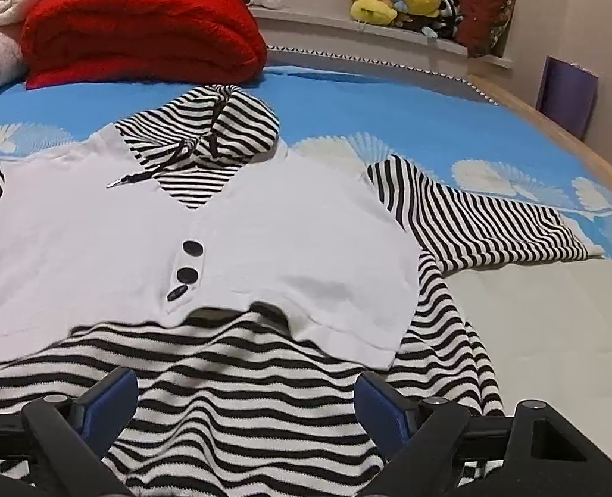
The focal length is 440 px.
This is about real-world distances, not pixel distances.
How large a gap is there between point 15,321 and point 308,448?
25.5cm

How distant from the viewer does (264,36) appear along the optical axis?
1332mm

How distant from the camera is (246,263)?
422 millimetres

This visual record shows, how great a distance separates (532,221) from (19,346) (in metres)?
0.658

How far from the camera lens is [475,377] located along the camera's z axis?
303mm

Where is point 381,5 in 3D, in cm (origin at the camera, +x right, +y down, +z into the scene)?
(27.9, -82.7, 135.3)

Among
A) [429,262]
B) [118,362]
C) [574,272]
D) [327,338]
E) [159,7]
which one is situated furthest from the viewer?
[159,7]

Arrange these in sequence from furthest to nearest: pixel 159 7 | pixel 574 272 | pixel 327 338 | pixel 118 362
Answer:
pixel 159 7 → pixel 574 272 → pixel 327 338 → pixel 118 362

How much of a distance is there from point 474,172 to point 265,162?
381 mm

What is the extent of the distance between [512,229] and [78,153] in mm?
630

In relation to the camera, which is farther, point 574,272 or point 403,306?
point 574,272

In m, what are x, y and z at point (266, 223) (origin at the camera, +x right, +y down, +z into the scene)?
(-0.043, -0.028, 0.493)

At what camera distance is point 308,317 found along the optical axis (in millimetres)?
372

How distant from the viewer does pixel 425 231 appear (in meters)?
0.517

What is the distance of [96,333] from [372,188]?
0.407 meters

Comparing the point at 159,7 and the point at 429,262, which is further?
the point at 159,7

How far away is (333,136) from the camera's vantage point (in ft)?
2.587

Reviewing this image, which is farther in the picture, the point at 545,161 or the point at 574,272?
the point at 545,161

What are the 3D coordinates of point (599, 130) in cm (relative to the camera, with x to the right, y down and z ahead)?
(98.4, -40.2, 121.6)

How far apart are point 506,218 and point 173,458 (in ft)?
1.787

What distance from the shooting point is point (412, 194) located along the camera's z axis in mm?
563

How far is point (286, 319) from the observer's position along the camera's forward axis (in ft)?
1.173

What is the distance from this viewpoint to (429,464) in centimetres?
6.9
